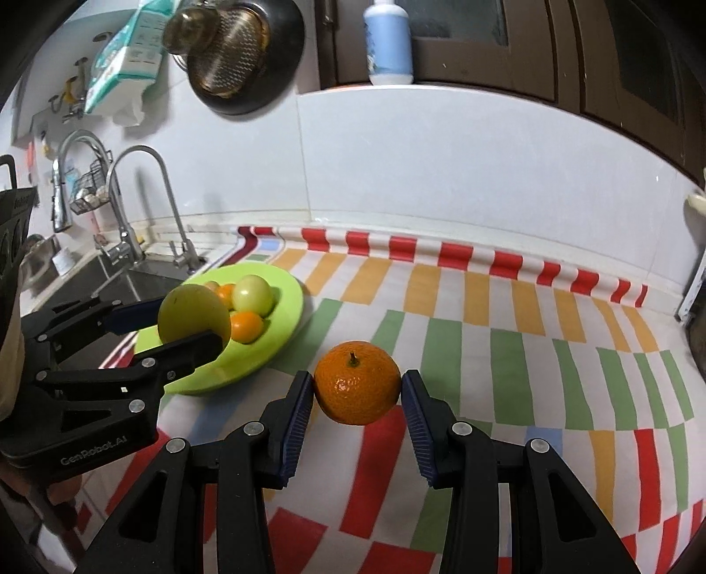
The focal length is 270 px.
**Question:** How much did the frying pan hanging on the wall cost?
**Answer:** I can't tell the pan's price from a photo.

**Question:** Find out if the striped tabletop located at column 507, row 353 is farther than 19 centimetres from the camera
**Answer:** yes

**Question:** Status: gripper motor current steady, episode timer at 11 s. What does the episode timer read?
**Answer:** 11 s

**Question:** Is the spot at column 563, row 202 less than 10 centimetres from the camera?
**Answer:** no

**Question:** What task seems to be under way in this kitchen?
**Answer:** Picking up and moving fruit

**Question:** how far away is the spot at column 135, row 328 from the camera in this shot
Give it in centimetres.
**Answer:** 13.4 centimetres

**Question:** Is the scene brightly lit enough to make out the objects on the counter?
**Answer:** Yes, it's well lit

